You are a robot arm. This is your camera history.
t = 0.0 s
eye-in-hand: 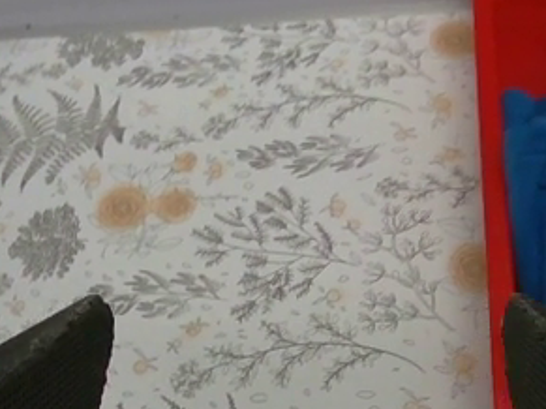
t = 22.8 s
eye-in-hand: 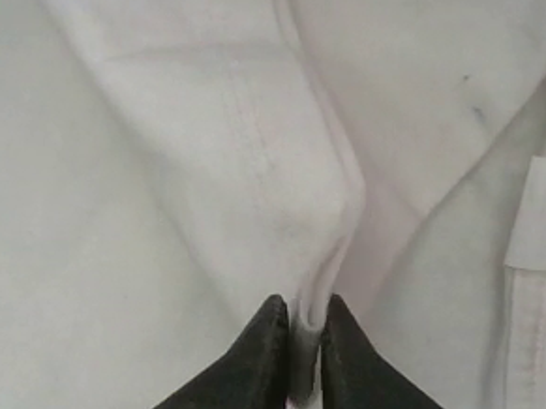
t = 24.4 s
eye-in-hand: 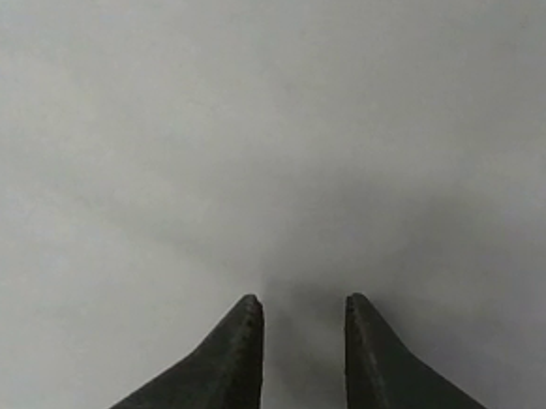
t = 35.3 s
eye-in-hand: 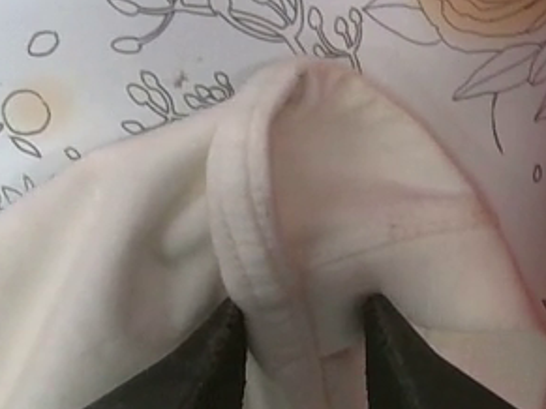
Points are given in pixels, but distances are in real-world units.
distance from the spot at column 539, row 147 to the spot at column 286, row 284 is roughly 5.9 centimetres
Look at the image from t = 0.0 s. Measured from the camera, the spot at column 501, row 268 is 38.9 centimetres away.
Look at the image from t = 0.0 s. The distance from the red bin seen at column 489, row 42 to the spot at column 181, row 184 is 24.2 centimetres.
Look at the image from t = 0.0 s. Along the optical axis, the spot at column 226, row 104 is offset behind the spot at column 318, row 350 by 12.1 centimetres.
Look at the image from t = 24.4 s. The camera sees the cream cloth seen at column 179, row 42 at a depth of 14.8 centimetres.
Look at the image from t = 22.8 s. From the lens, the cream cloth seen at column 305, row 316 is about 13.4 centimetres away.
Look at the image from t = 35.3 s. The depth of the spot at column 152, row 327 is 15.7 centimetres.
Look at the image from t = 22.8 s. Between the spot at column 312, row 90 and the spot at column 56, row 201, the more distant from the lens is the spot at column 56, row 201.
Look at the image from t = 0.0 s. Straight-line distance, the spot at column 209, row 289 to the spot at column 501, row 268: 20.4 centimetres.
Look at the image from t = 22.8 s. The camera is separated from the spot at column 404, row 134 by 21.4 centimetres.
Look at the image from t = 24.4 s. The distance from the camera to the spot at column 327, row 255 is 14.9 centimetres.
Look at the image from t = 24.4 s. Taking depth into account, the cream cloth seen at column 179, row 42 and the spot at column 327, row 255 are 5.2 centimetres apart.
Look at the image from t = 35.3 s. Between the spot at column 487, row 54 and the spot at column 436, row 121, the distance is 1.6 centimetres.
